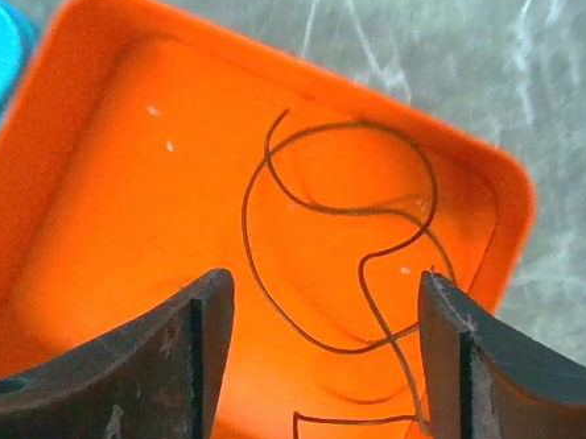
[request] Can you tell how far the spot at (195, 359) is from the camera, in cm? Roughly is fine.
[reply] ~12 centimetres
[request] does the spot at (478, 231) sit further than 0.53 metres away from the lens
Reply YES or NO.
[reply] NO
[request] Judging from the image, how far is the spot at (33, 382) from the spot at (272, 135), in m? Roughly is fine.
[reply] ~0.19 metres
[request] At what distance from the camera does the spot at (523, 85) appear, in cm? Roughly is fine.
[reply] ~25 centimetres
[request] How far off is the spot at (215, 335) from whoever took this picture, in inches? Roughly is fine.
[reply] ~5 inches
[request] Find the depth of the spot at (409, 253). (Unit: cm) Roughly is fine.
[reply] ~25 centimetres
